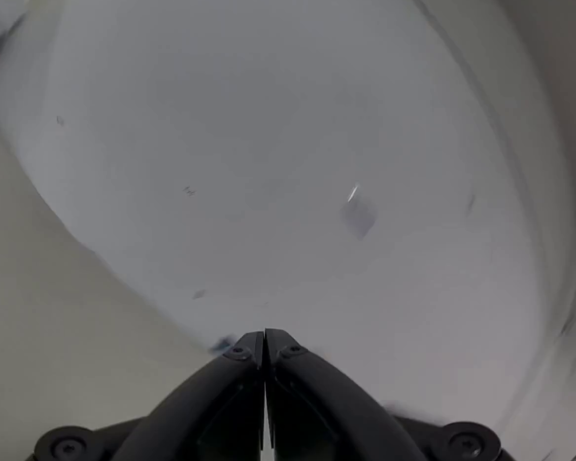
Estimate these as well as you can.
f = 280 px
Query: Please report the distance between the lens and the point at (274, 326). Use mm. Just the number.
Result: 1285
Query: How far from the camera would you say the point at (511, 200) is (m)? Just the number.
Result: 1.995
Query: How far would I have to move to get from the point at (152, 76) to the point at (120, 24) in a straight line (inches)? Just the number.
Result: 13.7
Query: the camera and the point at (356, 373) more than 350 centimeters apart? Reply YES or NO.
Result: NO
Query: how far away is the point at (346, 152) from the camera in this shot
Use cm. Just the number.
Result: 135.4
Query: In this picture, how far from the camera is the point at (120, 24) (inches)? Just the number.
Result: 35.2
